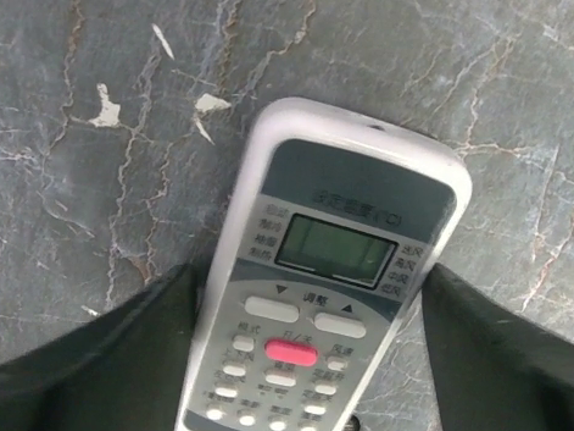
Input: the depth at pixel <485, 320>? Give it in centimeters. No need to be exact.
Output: 10 centimeters.
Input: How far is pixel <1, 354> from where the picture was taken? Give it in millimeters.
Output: 168 millimeters.
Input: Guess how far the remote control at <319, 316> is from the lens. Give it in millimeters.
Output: 138 millimeters.
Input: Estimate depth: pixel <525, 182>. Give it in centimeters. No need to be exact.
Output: 14 centimeters.
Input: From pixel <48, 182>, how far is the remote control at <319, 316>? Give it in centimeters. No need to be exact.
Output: 8 centimeters.
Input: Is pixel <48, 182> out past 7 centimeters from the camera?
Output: Yes.
